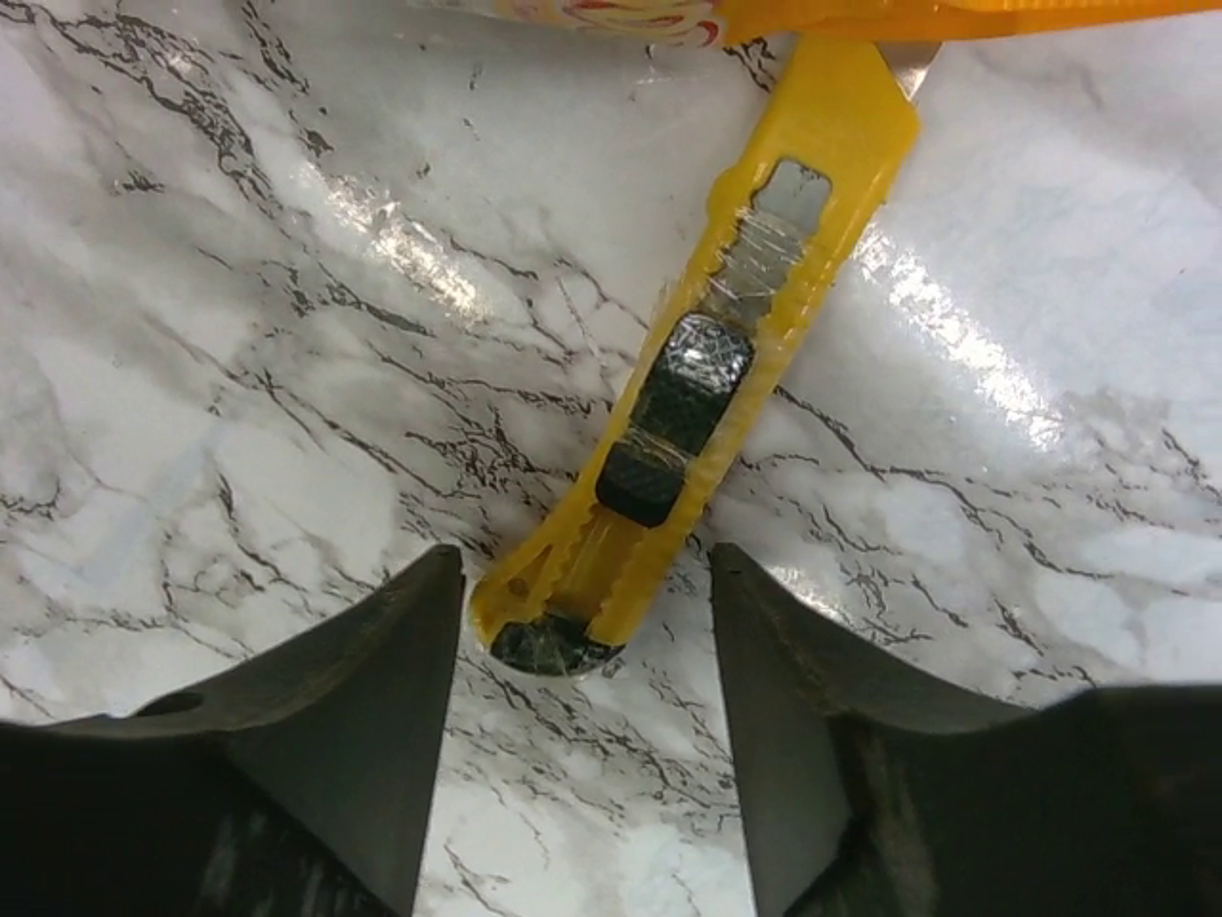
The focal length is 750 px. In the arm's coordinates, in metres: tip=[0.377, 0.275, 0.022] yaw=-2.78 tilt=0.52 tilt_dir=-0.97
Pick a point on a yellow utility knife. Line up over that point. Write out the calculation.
Yellow utility knife: pixel (566, 600)
Where the gripper would land: (585, 561)
Gap right in the picture ≈ -0.003 m
Gap up in the picture ≈ -0.005 m
Picture right, in the arm's axes = (cos(yaw), sin(yaw)) = (cos(-2.78), sin(-2.78)) = (-0.935, -0.354)
Picture up, in the arm's axes = (-sin(yaw), cos(yaw)) = (0.354, -0.935)
Move = gap right × picture right + gap up × picture up = -0.003 × (-0.935, -0.354) + (-0.005) × (0.354, -0.935) = (0.001, 0.006) m
Target = tip + move = (0.377, 0.275) + (0.001, 0.006) = (0.378, 0.281) m
Length of the move = √(0.001² + 0.006²) = 0.006 m
Lined up before the move (within 0.02 m)? 0.006 < 0.02, so yes
